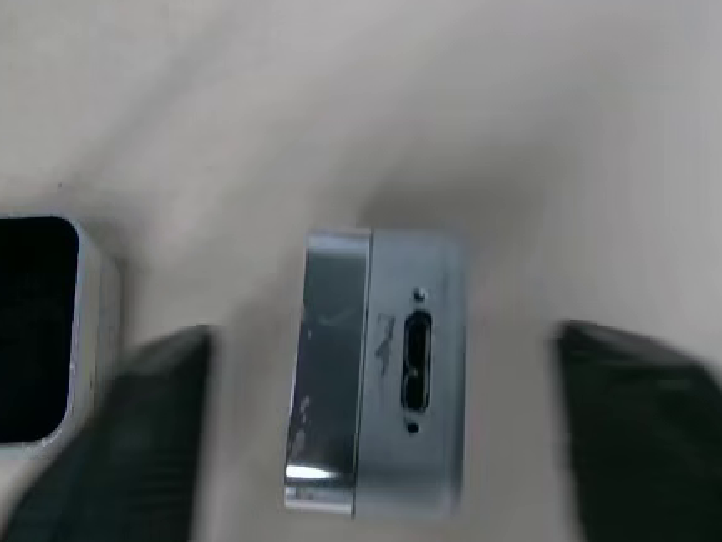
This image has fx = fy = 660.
Input: Depth to the surface at (x=129, y=306), please. (in inches)
Output: 5.2 inches
Input: How far does the surface at (x=107, y=214) lie from the point of view of this shot? (in inches)
Output: 5.5 inches
Input: At what distance from the camera does the surface at (x=19, y=395) appear? (in inches)
Output: 4.2 inches
Input: Find the distance between the surface at (x=181, y=209) and the camera. (in inches)
Output: 5.5 inches
Input: Between the surface at (x=7, y=325) and the surface at (x=615, y=231), what's closest to the camera?
Output: The surface at (x=7, y=325)
Input: How far off is the surface at (x=181, y=15) from whoever took this picture? (in inches)
Output: 6.2 inches
Input: I'd like to know the distance between the surface at (x=129, y=306) and the surface at (x=615, y=231). (in inches)
Output: 4.0 inches
